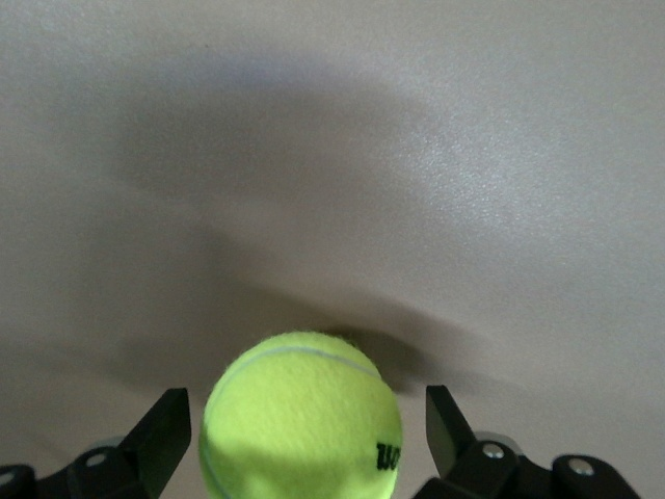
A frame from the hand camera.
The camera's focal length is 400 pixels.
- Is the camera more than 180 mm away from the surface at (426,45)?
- No.
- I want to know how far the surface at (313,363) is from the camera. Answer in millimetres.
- 123 mm.
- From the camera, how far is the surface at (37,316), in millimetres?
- 163 mm.
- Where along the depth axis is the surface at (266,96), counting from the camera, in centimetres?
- 13.7 cm.
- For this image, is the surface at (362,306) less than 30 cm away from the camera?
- Yes.
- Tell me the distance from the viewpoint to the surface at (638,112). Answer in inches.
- 5.3 in.
